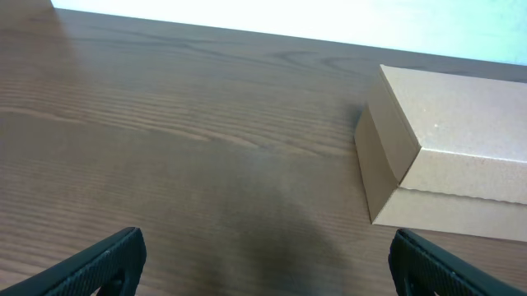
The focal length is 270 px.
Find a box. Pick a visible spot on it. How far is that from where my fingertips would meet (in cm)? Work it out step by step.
Where the fingertips would meet: pixel (263, 243), depth ≈ 9.5 cm
Box: pixel (441, 132), depth ≈ 19.9 cm
Ahead = object depth - fingertip depth = 19.9 - 9.5 = 10.4 cm
Right of the fingertips ≈ 13.3 cm
Down from the fingertips ≈ -4.6 cm
Straight-line distance = √(ahead² + right² + down²) = √(10.4² + 13.3² + (-4.6)²) = 17.5 cm
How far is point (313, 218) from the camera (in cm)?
26.0
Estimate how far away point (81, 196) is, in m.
0.259
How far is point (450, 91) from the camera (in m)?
0.249
